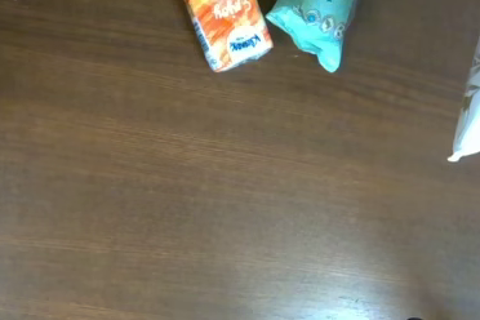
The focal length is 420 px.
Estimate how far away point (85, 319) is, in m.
0.39
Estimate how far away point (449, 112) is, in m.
0.41
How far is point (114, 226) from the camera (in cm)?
37.9
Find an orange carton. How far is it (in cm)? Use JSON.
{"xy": [221, 0], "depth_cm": 34.1}
